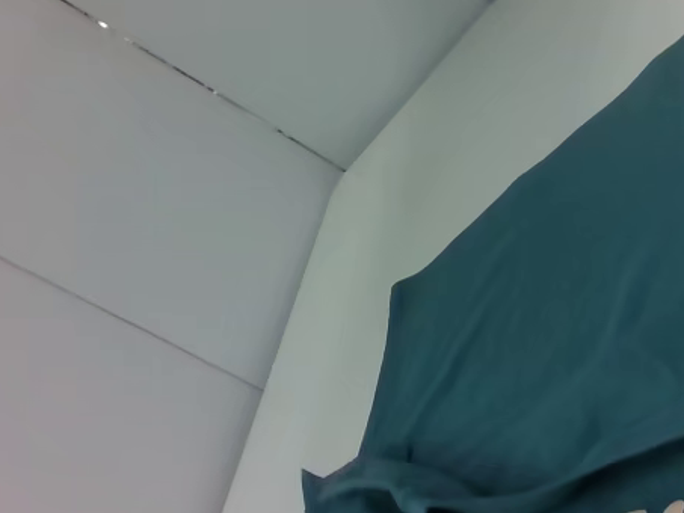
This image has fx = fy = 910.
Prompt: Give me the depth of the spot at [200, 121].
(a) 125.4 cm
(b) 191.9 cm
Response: a

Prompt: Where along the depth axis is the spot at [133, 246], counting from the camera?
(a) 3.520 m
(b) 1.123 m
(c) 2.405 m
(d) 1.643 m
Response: b

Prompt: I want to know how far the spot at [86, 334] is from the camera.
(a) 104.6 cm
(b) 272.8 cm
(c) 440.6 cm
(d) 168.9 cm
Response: a

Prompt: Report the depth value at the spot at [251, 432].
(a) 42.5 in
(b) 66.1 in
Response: a

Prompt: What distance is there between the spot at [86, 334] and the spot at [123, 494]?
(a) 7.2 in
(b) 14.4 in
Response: a

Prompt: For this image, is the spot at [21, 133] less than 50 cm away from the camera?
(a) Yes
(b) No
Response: b

